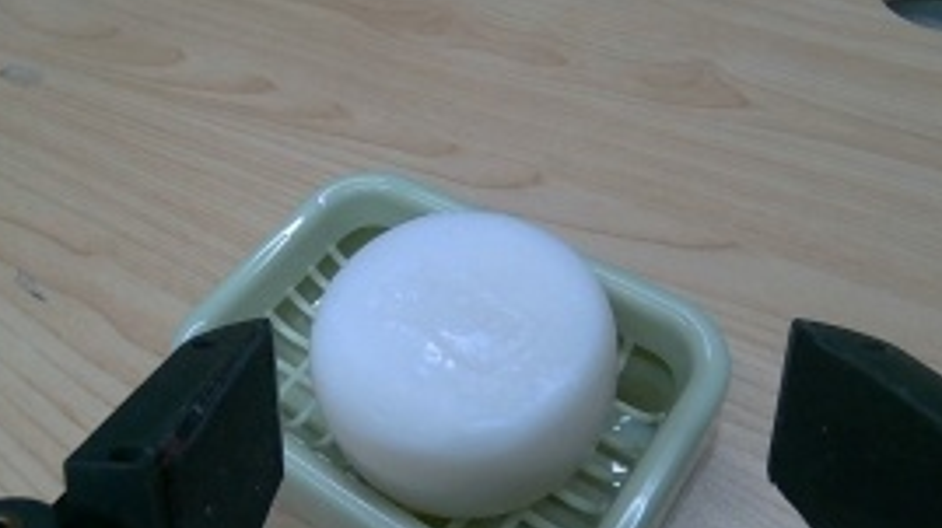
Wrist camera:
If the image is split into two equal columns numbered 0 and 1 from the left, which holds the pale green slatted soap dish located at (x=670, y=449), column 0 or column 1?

Column 1

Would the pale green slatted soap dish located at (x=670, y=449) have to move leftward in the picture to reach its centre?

Yes

